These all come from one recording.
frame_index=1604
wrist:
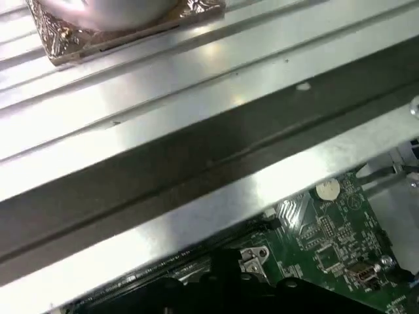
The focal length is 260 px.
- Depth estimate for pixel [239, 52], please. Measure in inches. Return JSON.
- {"estimate_in": 9.3}
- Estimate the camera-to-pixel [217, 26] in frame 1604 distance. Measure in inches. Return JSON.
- {"estimate_in": 9.5}
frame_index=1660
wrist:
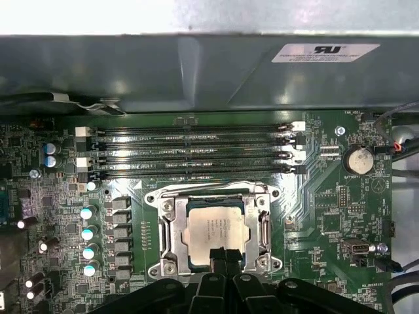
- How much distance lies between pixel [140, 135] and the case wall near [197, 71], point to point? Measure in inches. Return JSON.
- {"estimate_in": 4.0}
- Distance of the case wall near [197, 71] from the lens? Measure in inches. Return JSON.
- {"estimate_in": 4.0}
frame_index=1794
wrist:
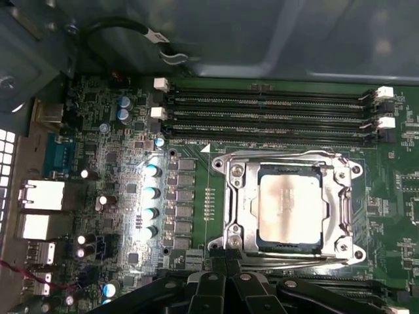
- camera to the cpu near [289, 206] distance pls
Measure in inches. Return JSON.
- {"estimate_in": 6.6}
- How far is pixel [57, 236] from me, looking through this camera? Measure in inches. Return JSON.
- {"estimate_in": 6.3}
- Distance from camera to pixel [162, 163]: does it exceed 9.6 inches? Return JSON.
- {"estimate": false}
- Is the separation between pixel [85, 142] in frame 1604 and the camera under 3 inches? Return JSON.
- {"estimate": false}
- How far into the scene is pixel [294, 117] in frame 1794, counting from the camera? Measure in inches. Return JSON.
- {"estimate_in": 7.3}
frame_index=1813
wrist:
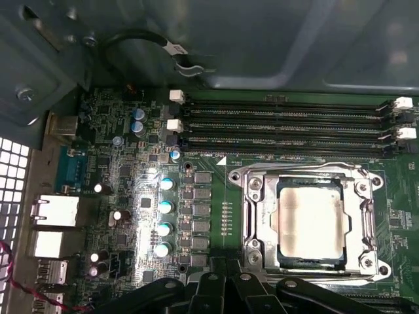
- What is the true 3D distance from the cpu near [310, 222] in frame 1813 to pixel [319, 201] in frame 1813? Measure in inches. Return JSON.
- {"estimate_in": 0.6}
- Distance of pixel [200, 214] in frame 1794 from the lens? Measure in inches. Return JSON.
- {"estimate_in": 7.0}
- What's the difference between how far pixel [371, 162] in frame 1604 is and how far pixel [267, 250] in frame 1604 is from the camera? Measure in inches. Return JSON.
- {"estimate_in": 1.5}
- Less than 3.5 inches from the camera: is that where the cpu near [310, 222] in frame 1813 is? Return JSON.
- {"estimate": false}
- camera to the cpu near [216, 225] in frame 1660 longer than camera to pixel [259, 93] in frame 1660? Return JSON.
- {"estimate": true}
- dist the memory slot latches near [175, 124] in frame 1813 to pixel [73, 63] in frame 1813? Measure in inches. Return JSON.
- {"estimate_in": 2.6}
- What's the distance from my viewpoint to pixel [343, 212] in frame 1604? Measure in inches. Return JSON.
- {"estimate_in": 8.1}
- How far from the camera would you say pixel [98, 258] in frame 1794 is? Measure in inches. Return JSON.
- {"estimate_in": 6.6}
